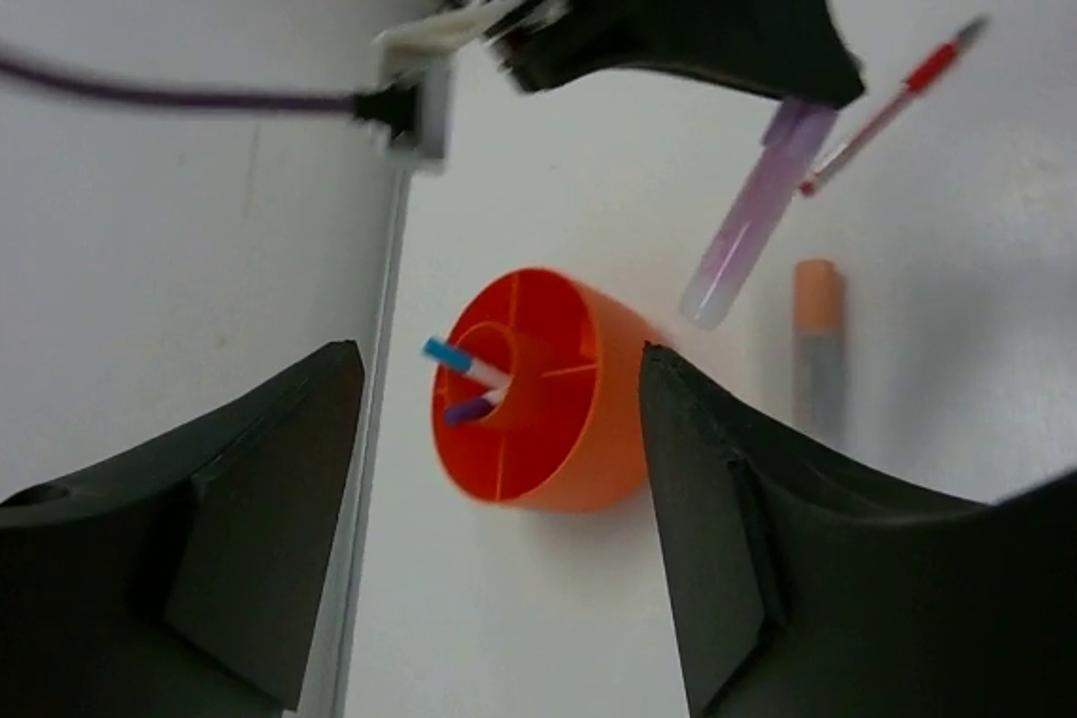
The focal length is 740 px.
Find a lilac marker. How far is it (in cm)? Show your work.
Position in the image: (798, 129)
Opposite edges: (694, 321), (812, 104)
Size in pixels = sqrt((812 - 694)^2 + (321 - 104)^2) = 247 px
Real size ≈ 9.2 cm
Depth = focal length * real size / size in pixels = 740 * 9.2 / 247 = 27.6 cm
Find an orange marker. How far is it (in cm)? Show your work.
Position in the image: (819, 365)
Opposite edges: (794, 348), (843, 348)
Size in pixels = 843 - 794 = 49 px
Real size ≈ 2.6 cm
Depth = focal length * real size / size in pixels = 740 * 2.6 / 49 = 39.3 cm
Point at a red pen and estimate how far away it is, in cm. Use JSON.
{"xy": [941, 59], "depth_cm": 41.9}
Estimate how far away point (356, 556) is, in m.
0.681
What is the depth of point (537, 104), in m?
0.694
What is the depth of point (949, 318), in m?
0.378
